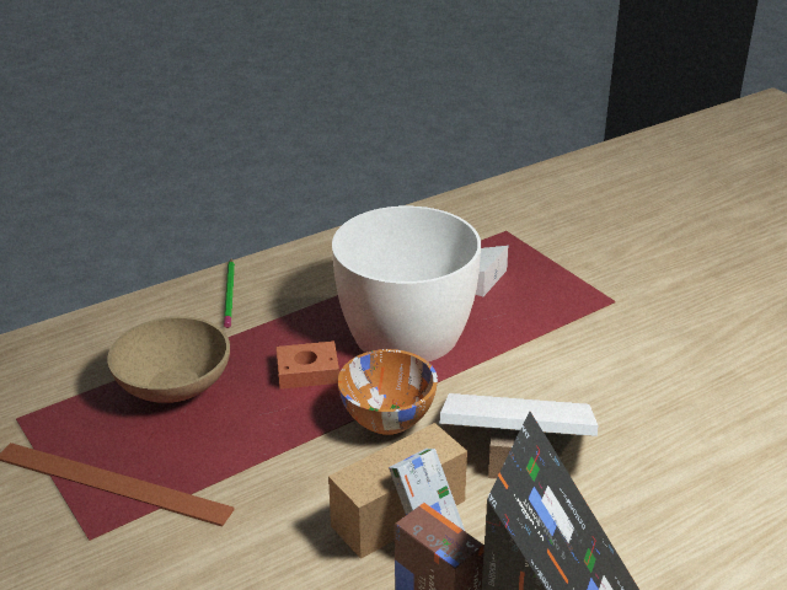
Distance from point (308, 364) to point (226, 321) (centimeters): 12.2
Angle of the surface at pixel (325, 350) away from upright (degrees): 90
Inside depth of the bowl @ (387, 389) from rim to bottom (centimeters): 5.0
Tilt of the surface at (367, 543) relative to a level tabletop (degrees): 90
